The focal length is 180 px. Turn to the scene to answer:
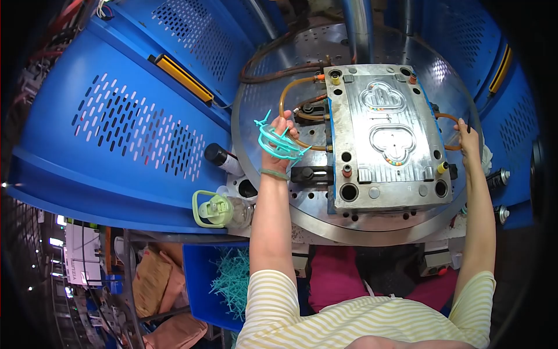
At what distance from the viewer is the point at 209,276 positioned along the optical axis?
101.5cm

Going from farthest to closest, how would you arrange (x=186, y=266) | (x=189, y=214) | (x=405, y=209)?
(x=186, y=266) > (x=189, y=214) > (x=405, y=209)

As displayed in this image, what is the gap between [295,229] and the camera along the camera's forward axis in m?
0.598

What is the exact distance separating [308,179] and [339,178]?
0.150 metres

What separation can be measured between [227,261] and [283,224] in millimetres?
838

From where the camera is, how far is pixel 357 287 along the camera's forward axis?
0.486 meters

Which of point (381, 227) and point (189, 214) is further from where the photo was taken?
point (189, 214)

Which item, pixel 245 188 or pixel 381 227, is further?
pixel 245 188

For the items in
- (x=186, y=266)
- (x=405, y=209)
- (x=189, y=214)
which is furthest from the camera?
(x=186, y=266)

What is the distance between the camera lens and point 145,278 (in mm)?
1375

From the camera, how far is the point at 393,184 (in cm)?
26.5

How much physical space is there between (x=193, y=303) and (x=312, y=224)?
103.9cm

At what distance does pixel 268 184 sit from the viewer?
0.400 metres

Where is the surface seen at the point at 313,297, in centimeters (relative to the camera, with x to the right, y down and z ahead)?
(14.5, 40.2, 50.6)

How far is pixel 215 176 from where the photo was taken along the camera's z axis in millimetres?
716

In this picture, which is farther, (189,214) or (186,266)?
(186,266)

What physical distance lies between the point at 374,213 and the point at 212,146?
1.754ft

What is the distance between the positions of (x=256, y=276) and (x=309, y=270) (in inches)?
14.78

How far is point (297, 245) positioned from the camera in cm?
65.3

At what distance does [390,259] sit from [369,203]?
0.895m

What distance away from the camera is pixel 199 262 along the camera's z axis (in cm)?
103.6

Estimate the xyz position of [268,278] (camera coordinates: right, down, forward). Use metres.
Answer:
(-0.006, 0.176, 0.285)

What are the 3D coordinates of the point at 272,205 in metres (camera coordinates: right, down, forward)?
(0.002, 0.054, 0.384)
